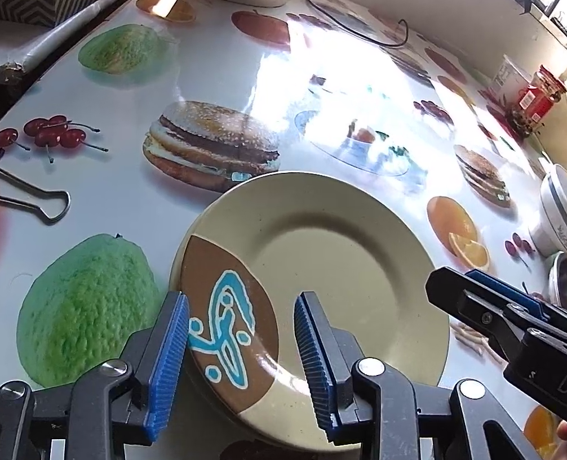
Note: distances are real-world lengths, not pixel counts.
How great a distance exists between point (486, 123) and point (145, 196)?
49.9 centimetres

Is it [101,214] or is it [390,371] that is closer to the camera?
[390,371]

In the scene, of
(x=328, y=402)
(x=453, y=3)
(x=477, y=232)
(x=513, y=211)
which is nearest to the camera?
(x=328, y=402)

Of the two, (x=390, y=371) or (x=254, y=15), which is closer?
(x=390, y=371)

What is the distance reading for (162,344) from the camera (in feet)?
0.29

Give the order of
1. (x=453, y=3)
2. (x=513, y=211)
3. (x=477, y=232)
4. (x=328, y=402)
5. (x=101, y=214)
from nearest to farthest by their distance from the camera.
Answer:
1. (x=328, y=402)
2. (x=101, y=214)
3. (x=477, y=232)
4. (x=513, y=211)
5. (x=453, y=3)

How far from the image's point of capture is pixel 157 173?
0.20 metres

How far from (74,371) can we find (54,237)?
0.07 meters

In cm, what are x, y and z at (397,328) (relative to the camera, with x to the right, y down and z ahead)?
(6.3, 5.4, 17.8)

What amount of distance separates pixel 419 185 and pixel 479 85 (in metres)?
0.46

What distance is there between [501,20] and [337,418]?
32.65 inches

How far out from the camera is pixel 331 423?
2.73 inches

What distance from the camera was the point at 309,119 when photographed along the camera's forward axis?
11.15 inches

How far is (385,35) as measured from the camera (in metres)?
0.50

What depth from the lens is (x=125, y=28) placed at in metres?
0.27

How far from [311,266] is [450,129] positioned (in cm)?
31.1

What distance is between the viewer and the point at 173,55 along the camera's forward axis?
0.888 ft

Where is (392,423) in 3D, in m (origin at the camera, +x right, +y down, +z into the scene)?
(0.024, 0.041, 0.063)

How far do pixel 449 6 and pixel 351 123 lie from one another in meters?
0.52

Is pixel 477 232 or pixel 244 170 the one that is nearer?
pixel 244 170

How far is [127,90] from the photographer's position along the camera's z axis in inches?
9.09

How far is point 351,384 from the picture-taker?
0.08 metres

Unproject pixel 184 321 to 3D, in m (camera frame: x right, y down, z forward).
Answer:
(-0.032, 0.031, 0.109)
